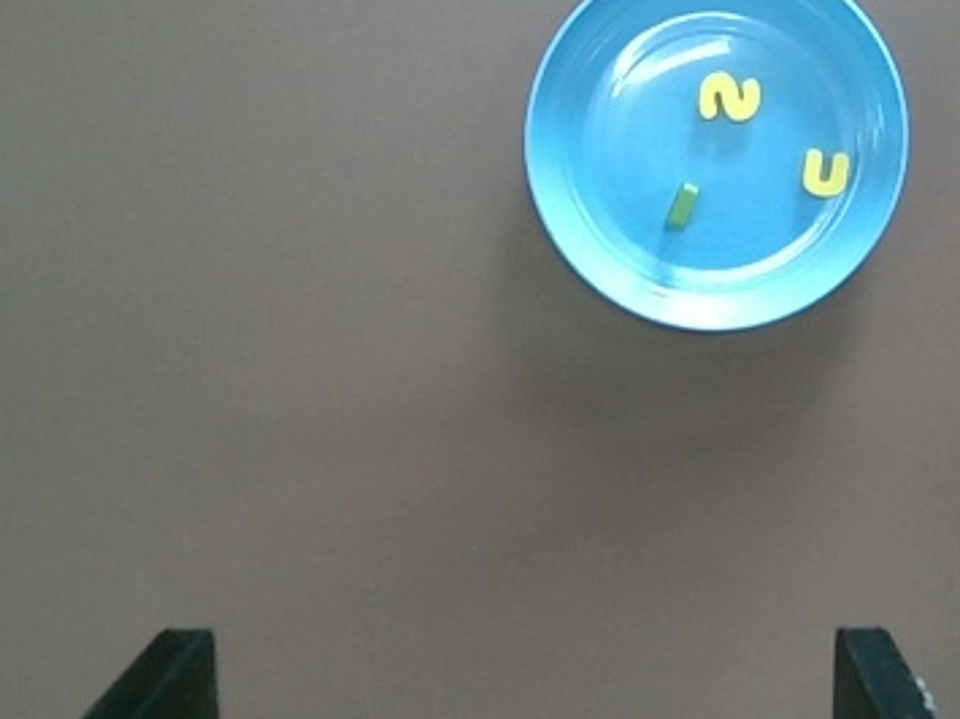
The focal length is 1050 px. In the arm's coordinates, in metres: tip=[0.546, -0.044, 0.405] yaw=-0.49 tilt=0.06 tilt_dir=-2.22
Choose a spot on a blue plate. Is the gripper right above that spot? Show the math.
Blue plate: at (680, 190)
Spot straight below the gripper: (582, 268)
Gap right in the picture: about 0.052 m
Gap up in the picture: about 0.037 m
Picture right, in the arm's axes = (cos(yaw), sin(yaw)) = (cos(-0.49), sin(-0.49)) = (0.882, -0.471)
Picture up, in the arm's axes = (-sin(yaw), cos(yaw)) = (0.471, 0.882)
Move = gap right * picture right + gap up * picture up = 0.052 * (0.882, -0.471) + 0.037 * (0.471, 0.882) = (0.063, 0.008) m
New position = tip + move = (0.546, -0.044) + (0.063, 0.008) = (0.609, -0.036) m
Distance to move = sqrt(0.063^2 + 0.008^2) = 0.064 m
Lined up (within 0.02 m)? 0.064 >= 0.02, so no
